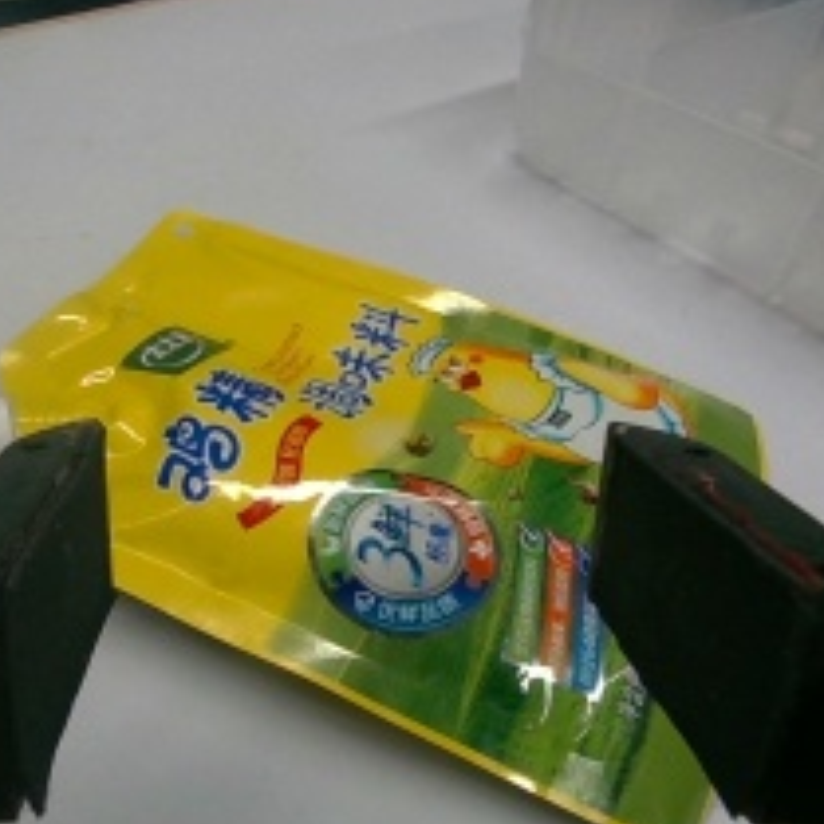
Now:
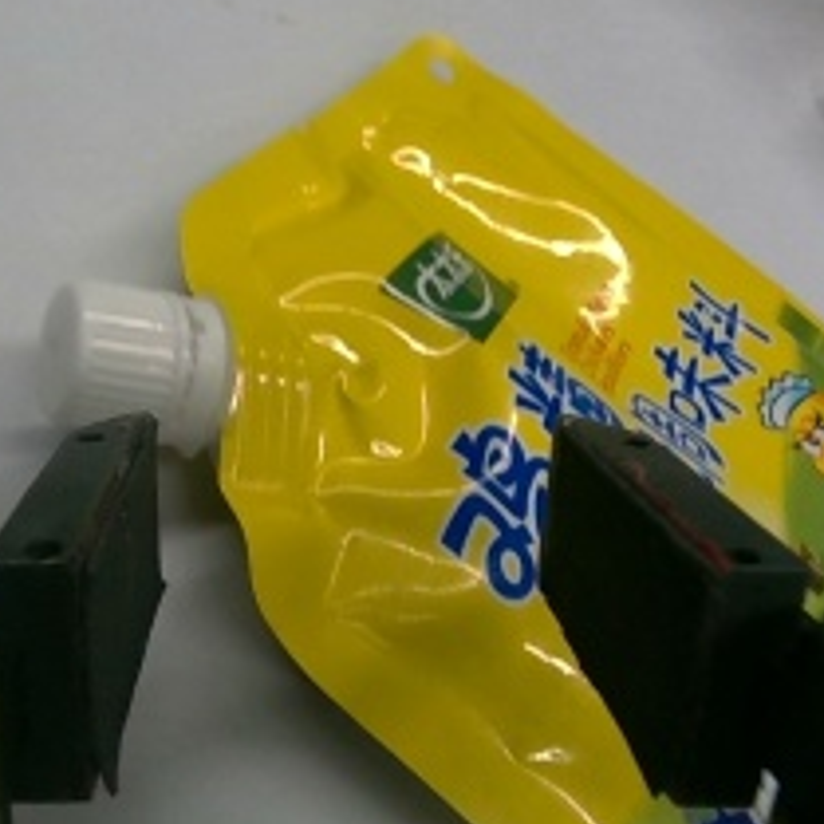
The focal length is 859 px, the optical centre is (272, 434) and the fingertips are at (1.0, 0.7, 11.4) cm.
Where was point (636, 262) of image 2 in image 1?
[319, 302]
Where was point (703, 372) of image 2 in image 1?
[370, 356]
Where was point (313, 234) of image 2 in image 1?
[84, 348]
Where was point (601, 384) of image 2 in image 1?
[282, 381]
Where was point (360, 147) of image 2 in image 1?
[123, 291]
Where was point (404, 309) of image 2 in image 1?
[136, 372]
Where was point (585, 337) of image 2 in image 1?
[280, 358]
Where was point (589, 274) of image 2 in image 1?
[281, 319]
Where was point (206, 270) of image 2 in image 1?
[15, 385]
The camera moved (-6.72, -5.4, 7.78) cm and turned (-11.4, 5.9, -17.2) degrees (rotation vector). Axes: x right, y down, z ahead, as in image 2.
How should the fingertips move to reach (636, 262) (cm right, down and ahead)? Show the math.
Match in image 1: (319, 302)
Lens distortion: small
Corrected for the turn = (319, 302) rotated by (11.4, -5.9, 17.2) degrees = (297, 130)
Shift in x = 297 - 636 = -339 px
Pixels from centre = 297 - 272 = 25 px
Depth = (focal length · move right - pixels from centre · move ahead) / shift = (859 · (-6.72) - 25 · 7.78) / (-339) = (-5772.48 - 194.5) / (-339) = -5966.98 / (-339) = 17.6 cm
Right of the camera = (x - centre x) · depth / focal length = (636 - 272) · 17.6 / 859 = 7.5 cm
Down from the camera = (y - centre y) · depth / focal length = (262 - 434) · 17.6 / 859 = -3.5 cm
Offset = (right, down, depth) - fingertips = (7.5, -3.5, 17.6) - (1.0, 0.7, 11.4) = (6.5, -4.2, 6.2) cm
Would the fingertips close on that exact spot? no
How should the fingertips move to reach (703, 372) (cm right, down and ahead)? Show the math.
Match in image 1: (370, 356)
Lens distortion: small
Corrected for the turn = (370, 356) rotated by (11.4, -5.9, 17.2) degrees = (329, 203)
Shift in x = 329 - 703 = -374 px
Pixels from centre = 329 - 272 = 57 px
Depth = (focal length · move right - pixels from centre · move ahead) / shift = (859 · (-6.72) - 57 · 7.78) / (-374) = (-5772.48 - 443.46) / (-374) = -6215.94 / (-374) = 16.6 cm
Right of the camera = (x - centre x) · depth / focal length = (703 - 272) · 16.6 / 859 = 8.3 cm
Down from the camera = (y - centre y) · depth / focal length = (372 - 434) · 16.6 / 859 = -1.2 cm
Offset = (right, down, depth) - fingertips = (8.3, -1.2, 16.6) - (1.0, 0.7, 11.4) = (7.3, -1.9, 5.2) cm
Would the fingertips close on that exact spot? no
